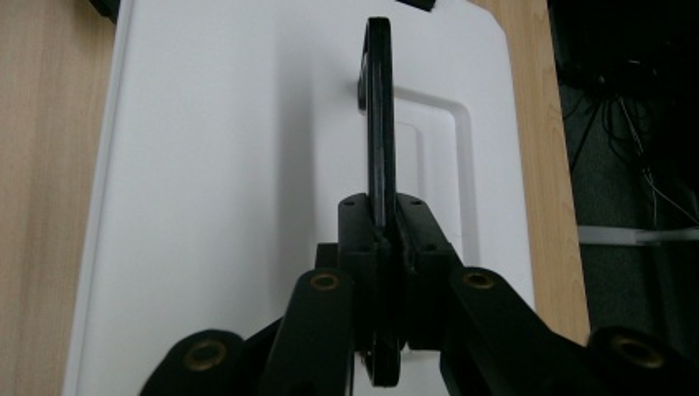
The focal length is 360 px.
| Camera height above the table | 294 millimetres. |
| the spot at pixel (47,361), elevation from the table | 0 millimetres. |
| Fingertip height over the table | 193 millimetres. |
